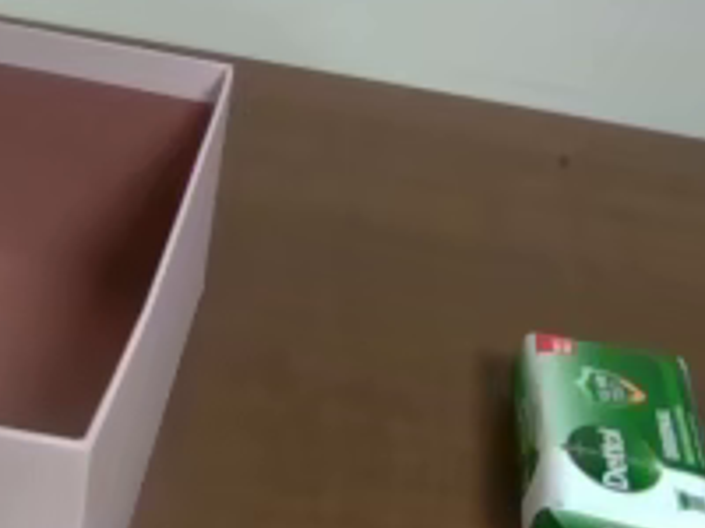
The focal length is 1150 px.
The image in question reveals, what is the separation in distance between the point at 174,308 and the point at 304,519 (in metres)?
0.074

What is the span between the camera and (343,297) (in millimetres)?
442

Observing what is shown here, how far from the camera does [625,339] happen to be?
457 millimetres

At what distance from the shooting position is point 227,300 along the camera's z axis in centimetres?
42.7

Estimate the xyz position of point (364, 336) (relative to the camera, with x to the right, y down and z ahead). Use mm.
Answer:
(3, 26, 425)

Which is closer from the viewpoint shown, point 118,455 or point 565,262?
point 118,455

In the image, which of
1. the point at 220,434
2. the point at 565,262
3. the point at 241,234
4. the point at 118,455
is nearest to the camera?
the point at 118,455

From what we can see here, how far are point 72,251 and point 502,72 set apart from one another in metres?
0.294

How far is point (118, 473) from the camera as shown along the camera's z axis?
0.266m

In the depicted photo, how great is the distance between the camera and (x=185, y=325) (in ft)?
1.204

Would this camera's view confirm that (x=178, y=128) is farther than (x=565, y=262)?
No

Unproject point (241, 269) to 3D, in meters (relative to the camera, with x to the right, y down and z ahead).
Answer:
(-0.044, 0.002, 0.445)

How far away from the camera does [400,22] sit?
610mm

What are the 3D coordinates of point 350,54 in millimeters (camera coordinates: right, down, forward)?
(-2, -115, 620)

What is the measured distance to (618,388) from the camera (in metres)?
0.380

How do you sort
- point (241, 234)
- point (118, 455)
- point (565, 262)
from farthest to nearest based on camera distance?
point (565, 262) → point (241, 234) → point (118, 455)

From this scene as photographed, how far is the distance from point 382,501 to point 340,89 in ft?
0.994

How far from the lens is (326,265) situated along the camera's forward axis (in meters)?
0.460

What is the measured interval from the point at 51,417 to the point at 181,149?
10.1cm

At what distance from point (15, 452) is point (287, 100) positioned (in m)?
0.392

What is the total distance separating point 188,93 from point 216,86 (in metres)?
0.011

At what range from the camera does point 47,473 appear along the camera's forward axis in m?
0.217
